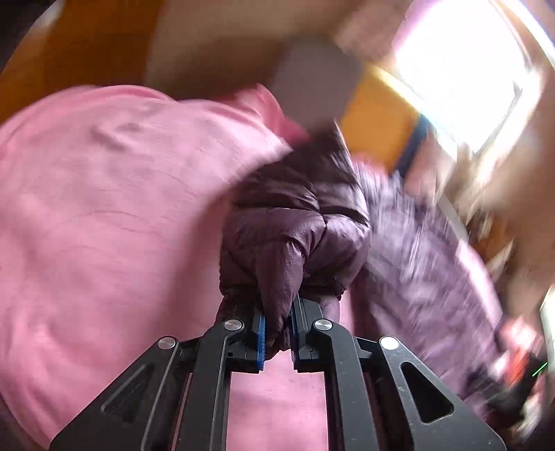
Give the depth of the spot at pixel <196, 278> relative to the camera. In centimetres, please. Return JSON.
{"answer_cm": 17.6}
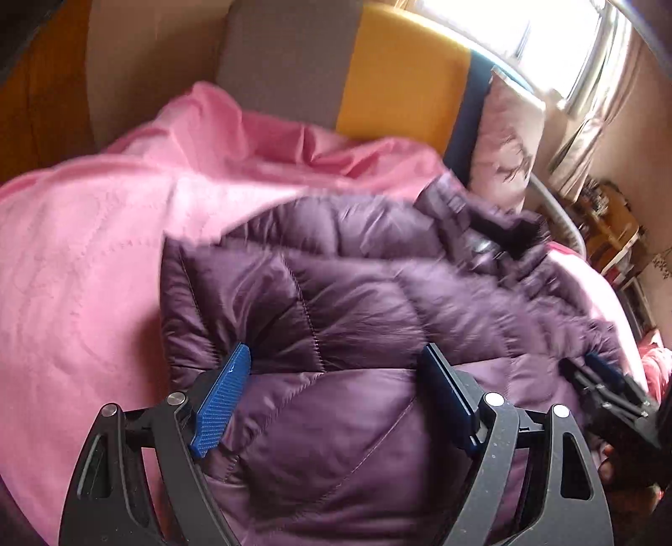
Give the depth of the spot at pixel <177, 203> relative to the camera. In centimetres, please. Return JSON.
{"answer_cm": 19.4}
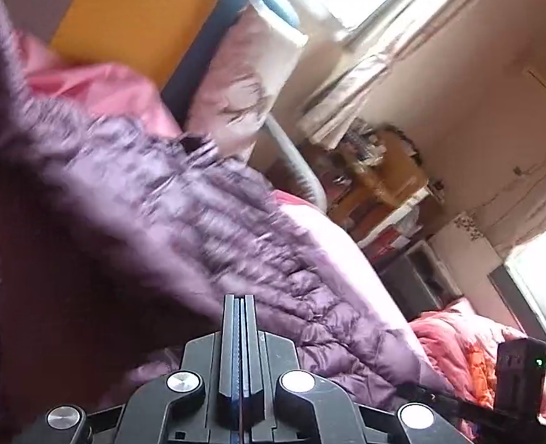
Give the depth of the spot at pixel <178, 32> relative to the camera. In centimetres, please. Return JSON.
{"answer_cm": 100.3}
